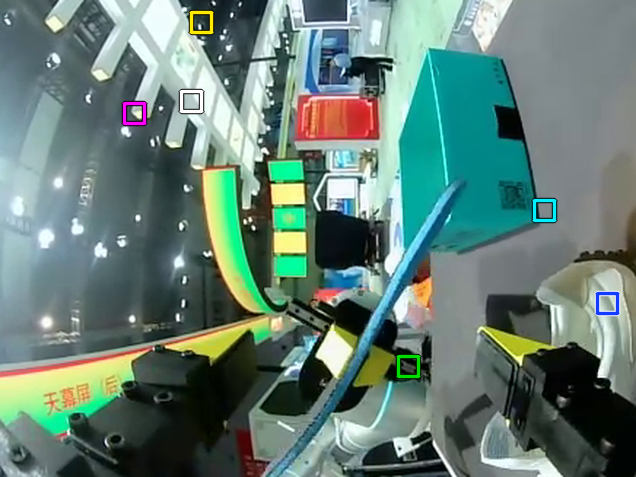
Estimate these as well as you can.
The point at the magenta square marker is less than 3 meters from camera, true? No
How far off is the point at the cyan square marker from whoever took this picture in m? 0.337 meters
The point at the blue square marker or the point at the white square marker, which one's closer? The point at the blue square marker
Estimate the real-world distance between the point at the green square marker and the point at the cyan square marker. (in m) 0.287 meters
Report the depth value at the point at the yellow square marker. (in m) 6.368 meters
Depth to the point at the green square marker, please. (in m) 0.251 meters
